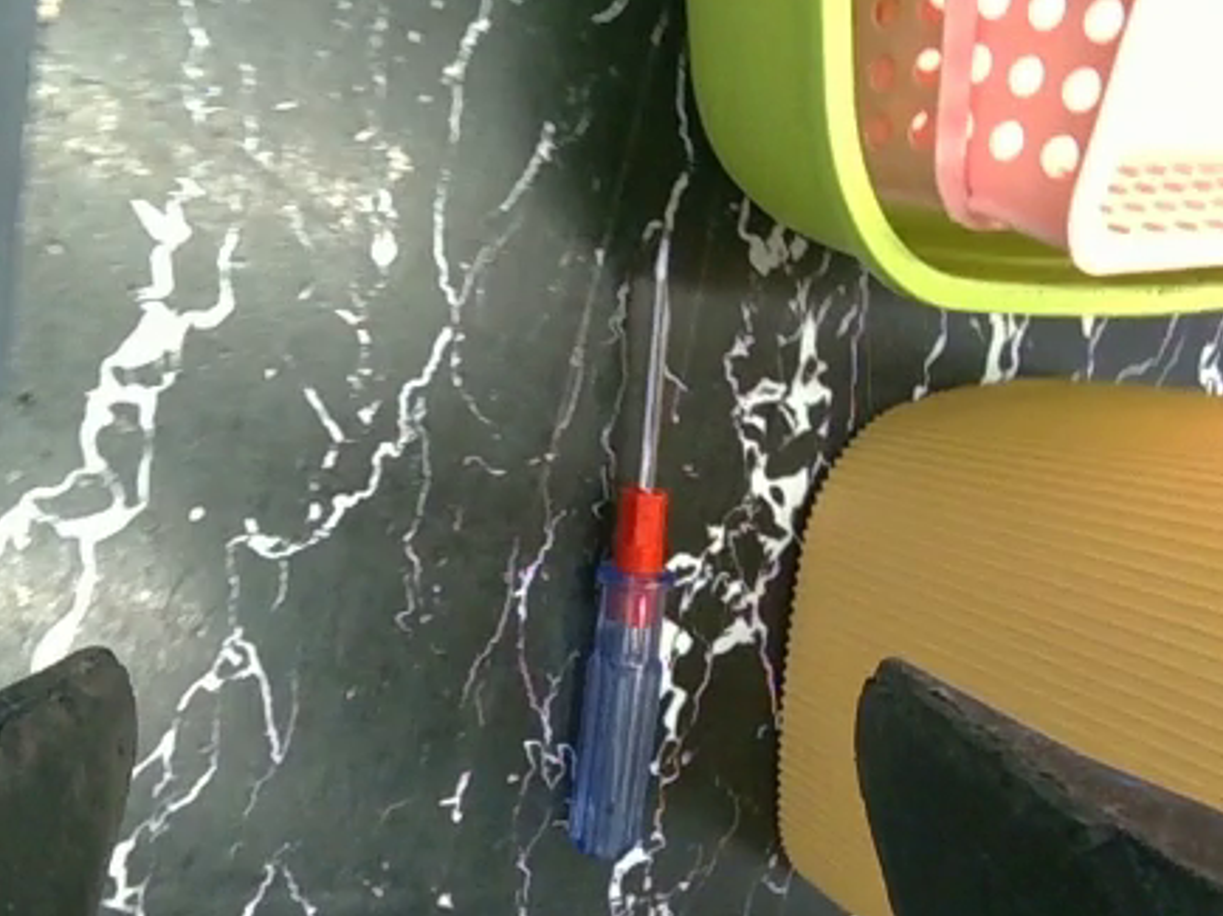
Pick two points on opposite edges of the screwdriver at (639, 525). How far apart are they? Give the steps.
True size: about 17.7 cm
Endpoints: (605, 857), (663, 294)
Apparent size = sqrt((663 - 605)^2 + (857 - 294)^2) = 566 px
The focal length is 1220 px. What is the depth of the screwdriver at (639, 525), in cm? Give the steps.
Depth = focal length * true size / apparent size = 1220 * 17.7 / 566 = 38.2 cm
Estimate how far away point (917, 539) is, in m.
0.393
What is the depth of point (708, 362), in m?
0.381
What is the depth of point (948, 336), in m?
0.441
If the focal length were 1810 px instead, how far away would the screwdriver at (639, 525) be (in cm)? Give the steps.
Depth = focal length * true size / apparent size = 1810 * 17.7 / 566 = 56.6 cm
